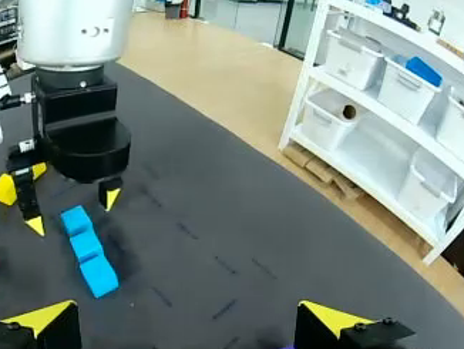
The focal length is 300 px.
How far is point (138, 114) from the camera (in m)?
0.561
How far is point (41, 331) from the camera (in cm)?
7.5
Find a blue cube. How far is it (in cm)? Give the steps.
Position in the image: (98, 274)
Edges: (91, 258), (108, 293)
Size in the image = sqrt((108 - 91)**2 + (293 - 258)**2) = 39 px
Real size ~ 4.1 cm
Distance from the camera = focal length * real size / size in the image = 300 * 4.1 / 39 = 31.5 cm
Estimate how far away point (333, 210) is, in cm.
43.7
